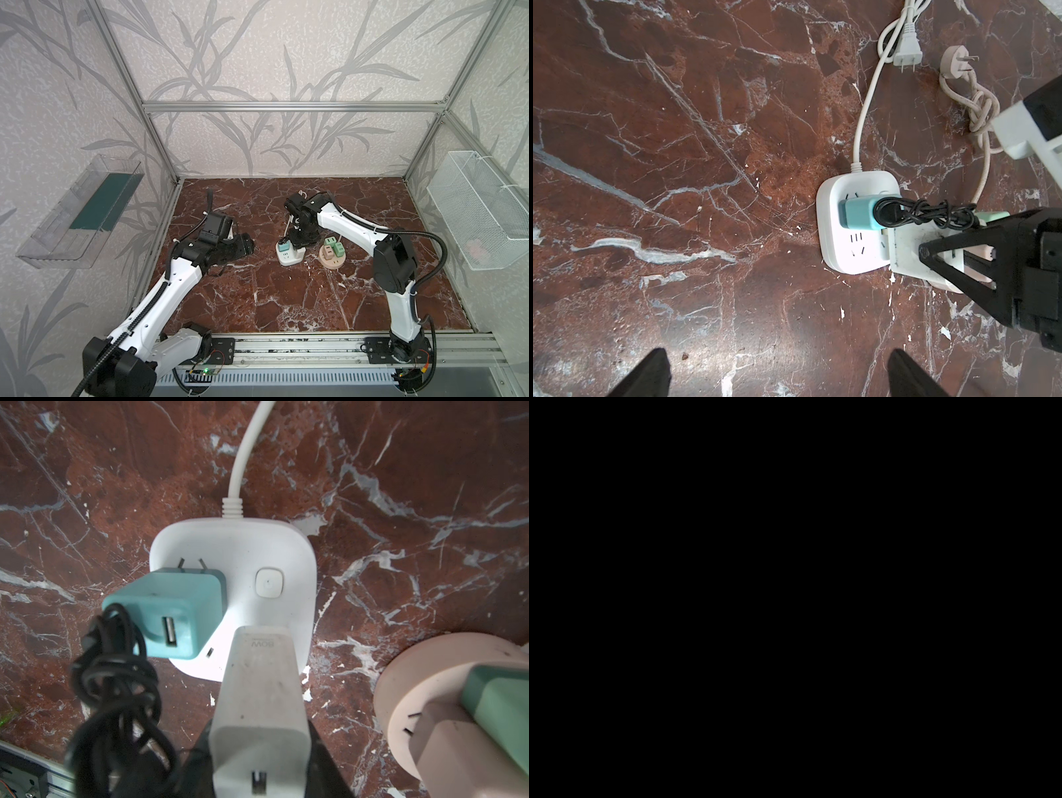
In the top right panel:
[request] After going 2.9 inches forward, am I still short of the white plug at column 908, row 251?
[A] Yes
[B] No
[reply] A
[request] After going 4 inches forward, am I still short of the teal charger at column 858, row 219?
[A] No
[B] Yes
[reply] B
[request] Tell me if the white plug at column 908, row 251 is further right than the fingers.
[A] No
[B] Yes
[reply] B
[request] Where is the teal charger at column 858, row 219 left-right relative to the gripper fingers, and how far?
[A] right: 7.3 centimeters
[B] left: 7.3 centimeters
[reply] A
